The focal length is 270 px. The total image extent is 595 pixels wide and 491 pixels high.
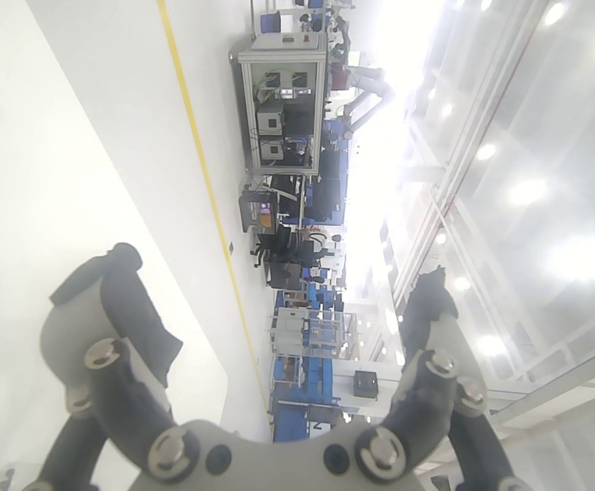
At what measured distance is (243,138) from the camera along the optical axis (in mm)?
3101

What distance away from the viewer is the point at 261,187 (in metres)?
3.15

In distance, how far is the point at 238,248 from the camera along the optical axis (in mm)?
3020

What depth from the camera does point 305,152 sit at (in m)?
3.17

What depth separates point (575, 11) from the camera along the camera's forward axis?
12.348ft

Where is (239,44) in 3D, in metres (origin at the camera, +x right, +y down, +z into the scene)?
(-0.588, -1.966, 2.843)

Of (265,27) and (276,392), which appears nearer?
(265,27)

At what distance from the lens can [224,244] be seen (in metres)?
2.61

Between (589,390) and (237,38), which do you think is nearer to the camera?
(237,38)

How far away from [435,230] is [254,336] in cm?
440.3

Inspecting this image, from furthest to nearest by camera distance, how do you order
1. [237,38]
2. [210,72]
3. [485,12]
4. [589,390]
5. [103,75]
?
[485,12]
[589,390]
[237,38]
[210,72]
[103,75]

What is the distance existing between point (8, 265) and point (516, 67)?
6124 mm

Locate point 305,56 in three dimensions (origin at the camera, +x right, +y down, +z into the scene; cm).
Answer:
(7.1, -196.2, 304.1)

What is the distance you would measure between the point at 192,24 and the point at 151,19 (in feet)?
1.64

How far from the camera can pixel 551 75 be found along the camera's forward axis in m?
4.01

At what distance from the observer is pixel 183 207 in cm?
183.7

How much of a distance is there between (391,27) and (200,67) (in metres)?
4.28

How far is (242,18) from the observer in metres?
2.89

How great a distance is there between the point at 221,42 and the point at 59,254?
2770 mm

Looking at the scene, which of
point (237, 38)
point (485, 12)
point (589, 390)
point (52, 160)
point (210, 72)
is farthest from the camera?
point (485, 12)

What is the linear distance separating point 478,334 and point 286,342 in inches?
136.14

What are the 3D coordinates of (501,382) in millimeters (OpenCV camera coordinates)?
(3246, 2218, 4406)

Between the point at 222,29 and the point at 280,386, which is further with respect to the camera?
the point at 280,386
